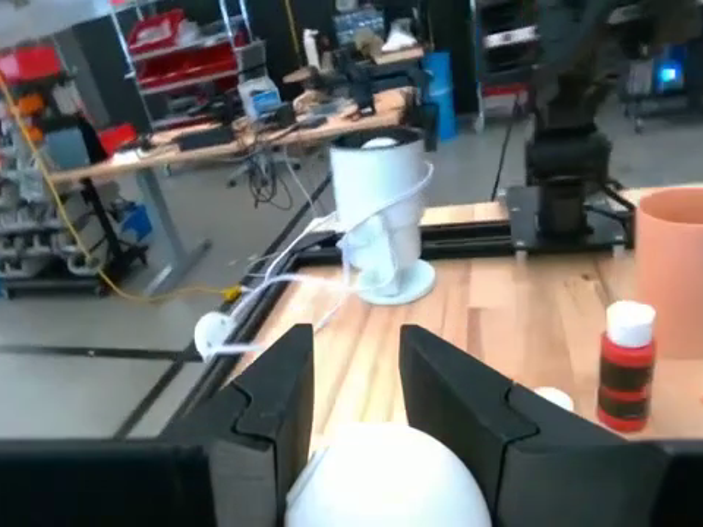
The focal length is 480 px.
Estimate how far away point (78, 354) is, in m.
2.315
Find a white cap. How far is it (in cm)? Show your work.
Pixel: (629, 315)
Endpoints: (631, 302), (631, 347)
Size in the image = 347 - 302 = 45 px
Actual size: about 3.1 cm
Distance = focal length * actual size / size in the image = 480 * 3.1 / 45 = 33.1 cm
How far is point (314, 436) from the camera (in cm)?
41.5
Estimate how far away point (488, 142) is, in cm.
372.7
